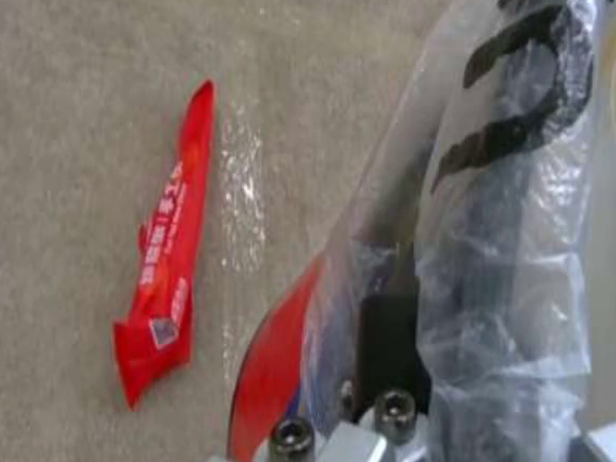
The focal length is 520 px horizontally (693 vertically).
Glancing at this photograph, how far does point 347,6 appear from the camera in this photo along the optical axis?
26.36 inches

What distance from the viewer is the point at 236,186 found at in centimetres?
54.0

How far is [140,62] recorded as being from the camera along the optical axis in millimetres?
554

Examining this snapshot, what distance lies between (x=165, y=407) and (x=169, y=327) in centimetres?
5.2

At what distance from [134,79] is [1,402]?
0.250 meters

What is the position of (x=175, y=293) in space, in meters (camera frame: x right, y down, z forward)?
(-0.108, 0.039, 0.452)

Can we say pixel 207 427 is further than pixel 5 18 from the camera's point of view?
No

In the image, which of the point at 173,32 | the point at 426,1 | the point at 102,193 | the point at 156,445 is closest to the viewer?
the point at 156,445

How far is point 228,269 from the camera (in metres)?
0.507

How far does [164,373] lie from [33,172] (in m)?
0.170

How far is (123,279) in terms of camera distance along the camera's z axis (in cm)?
47.8

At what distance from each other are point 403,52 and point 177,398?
42.2cm

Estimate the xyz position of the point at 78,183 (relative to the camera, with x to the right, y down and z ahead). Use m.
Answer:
(-0.198, -0.030, 0.494)

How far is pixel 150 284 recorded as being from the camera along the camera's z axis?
1.480 ft

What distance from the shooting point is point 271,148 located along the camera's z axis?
56.6 centimetres

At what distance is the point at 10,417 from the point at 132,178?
18.0cm

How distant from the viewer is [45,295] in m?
0.456

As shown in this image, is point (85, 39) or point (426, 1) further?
point (426, 1)

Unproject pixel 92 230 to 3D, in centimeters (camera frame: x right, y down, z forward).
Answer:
(-18.4, 0.1, 48.4)

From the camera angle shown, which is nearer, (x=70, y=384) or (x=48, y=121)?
(x=70, y=384)

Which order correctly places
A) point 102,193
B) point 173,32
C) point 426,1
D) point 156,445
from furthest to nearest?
point 426,1 > point 173,32 > point 102,193 > point 156,445

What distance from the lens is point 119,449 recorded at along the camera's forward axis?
0.429 metres

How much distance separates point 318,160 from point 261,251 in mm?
108
